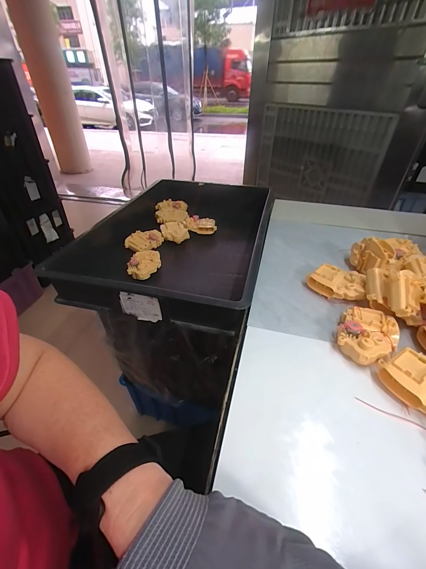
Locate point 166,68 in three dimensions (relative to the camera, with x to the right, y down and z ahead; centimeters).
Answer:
(-40.8, -188.6, 227.1)

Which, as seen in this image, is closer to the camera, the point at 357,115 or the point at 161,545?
the point at 161,545

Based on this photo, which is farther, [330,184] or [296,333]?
[330,184]

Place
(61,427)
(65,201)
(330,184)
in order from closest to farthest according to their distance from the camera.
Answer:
(61,427) < (330,184) < (65,201)

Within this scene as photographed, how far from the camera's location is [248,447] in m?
0.281

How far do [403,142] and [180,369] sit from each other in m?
1.566

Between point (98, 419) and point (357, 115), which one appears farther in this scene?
point (357, 115)

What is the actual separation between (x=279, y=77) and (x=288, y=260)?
1.544m

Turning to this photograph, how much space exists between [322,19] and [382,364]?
1.819 m

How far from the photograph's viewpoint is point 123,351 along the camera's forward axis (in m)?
0.661

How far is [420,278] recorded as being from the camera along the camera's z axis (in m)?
0.394

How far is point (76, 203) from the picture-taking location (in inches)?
97.72

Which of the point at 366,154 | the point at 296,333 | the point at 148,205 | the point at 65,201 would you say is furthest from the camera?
the point at 65,201

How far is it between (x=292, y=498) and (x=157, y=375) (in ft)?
1.440

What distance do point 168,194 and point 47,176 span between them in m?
1.051

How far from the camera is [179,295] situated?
1.410ft

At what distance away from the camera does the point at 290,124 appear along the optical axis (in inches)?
64.48

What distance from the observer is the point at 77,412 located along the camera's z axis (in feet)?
0.748

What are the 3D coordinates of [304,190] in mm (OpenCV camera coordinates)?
(621, -640, 1772)

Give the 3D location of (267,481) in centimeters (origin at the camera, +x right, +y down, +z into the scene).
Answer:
(5.4, 19.6, 25.8)

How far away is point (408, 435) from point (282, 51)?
6.475ft

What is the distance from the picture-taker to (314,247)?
583 mm

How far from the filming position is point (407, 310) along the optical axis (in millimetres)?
368
